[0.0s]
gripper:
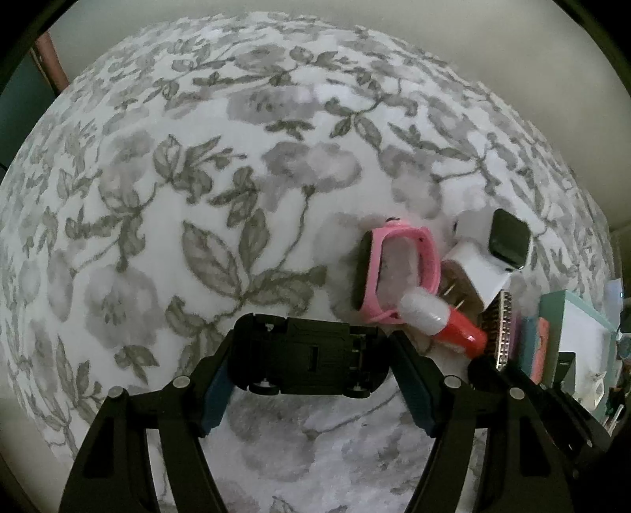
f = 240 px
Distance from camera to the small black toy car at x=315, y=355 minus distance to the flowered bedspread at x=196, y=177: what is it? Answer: -0.038 m.
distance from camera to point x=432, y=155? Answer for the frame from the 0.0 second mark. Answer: 0.165 m.
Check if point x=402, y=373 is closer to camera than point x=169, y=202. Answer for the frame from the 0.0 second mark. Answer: Yep.
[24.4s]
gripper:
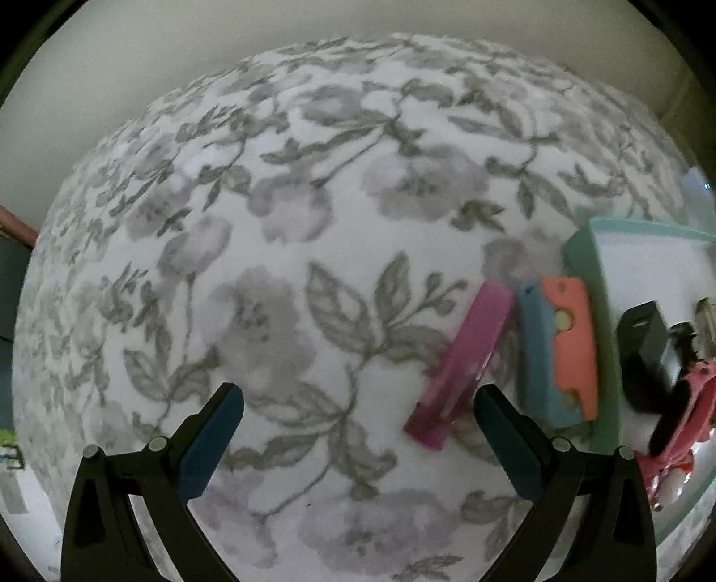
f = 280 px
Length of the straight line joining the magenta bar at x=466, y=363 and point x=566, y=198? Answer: 0.133 m.
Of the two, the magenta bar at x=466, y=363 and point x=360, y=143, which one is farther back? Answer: Point x=360, y=143.
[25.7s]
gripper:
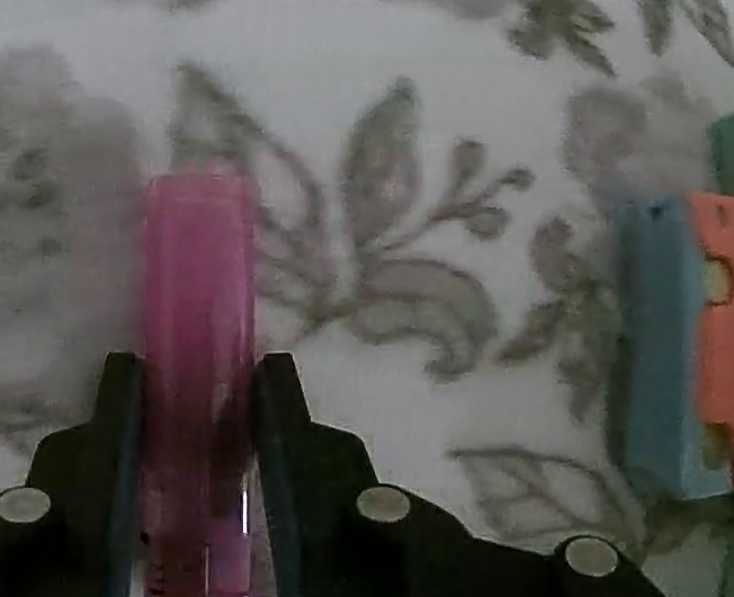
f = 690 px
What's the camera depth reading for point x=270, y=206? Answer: 0.132 m.
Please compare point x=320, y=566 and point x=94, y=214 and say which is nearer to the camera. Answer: Point x=320, y=566.
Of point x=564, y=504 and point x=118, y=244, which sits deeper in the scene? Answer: Point x=564, y=504.
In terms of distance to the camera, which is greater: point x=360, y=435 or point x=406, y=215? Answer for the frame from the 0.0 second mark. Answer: Point x=406, y=215.
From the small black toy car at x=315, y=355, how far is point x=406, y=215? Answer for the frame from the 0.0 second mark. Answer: 0.106 m.
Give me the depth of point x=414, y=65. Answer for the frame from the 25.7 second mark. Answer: 0.145 m.
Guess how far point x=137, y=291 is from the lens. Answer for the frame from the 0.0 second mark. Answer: 0.121 m.
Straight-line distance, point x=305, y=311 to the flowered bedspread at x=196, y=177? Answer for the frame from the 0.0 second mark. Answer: 0.113 m.
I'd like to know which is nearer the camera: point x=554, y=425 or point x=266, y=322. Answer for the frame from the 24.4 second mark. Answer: Point x=554, y=425.
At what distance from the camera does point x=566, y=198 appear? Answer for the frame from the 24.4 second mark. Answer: 0.131 m.
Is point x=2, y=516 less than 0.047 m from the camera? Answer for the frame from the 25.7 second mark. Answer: Nope.
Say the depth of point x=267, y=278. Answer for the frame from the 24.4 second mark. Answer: 0.141 m.
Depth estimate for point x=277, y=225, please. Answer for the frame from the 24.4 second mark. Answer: 0.150 m.
